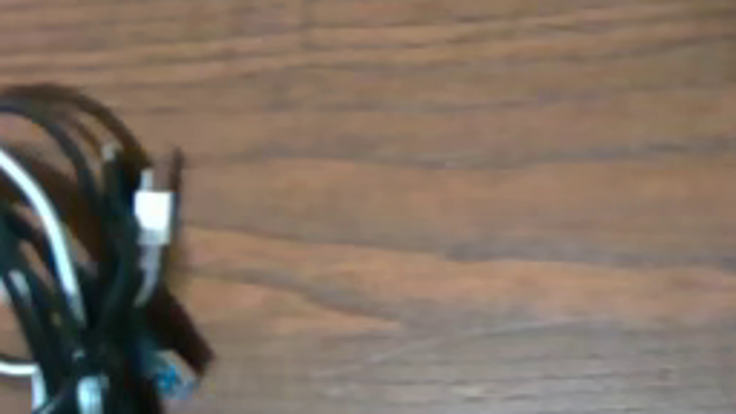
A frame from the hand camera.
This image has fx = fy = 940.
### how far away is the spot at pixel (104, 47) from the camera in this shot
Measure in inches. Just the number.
12.7

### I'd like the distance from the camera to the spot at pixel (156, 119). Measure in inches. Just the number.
12.3

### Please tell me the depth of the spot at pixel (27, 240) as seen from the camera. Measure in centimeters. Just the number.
30.8

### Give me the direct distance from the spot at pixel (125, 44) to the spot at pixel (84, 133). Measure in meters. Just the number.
0.031

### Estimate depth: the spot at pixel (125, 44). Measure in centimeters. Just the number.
31.9

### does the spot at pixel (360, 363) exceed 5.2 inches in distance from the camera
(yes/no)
yes

